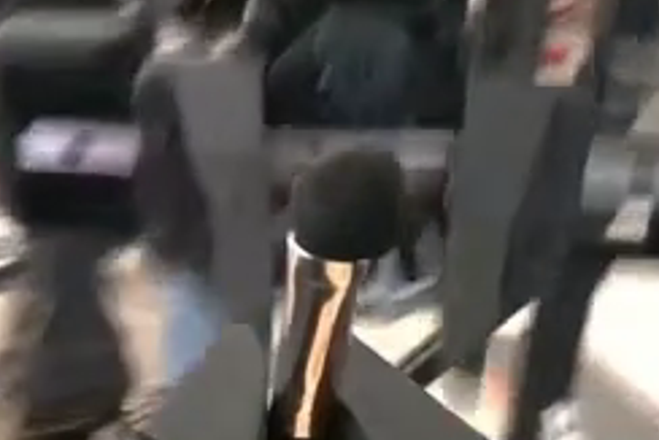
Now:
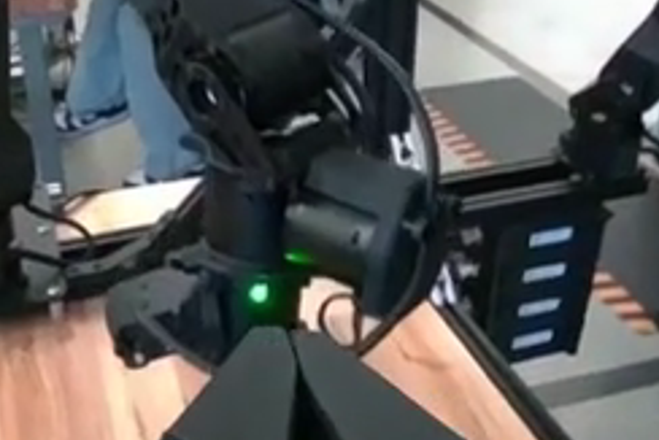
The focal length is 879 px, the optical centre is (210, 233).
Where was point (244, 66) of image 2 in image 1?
moved
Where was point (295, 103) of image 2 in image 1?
moved
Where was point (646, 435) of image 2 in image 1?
out of view
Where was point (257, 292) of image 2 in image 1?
out of view
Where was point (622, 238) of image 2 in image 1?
out of view
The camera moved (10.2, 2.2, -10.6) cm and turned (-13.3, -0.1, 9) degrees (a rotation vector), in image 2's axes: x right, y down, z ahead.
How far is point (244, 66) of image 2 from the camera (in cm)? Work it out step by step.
Match in image 1: it moved, so can't triangulate
Estimated depth ≈ 41.7 cm
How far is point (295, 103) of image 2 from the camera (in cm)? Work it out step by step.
Match in image 1: it moved, so can't triangulate
Estimated depth ≈ 43.7 cm
